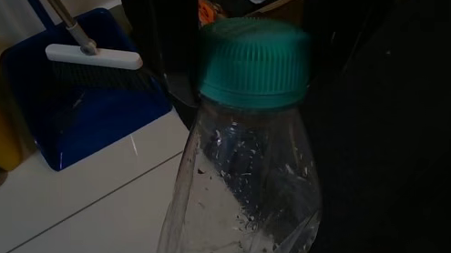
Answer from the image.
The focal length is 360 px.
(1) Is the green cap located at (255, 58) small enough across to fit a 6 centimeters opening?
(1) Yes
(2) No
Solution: 1
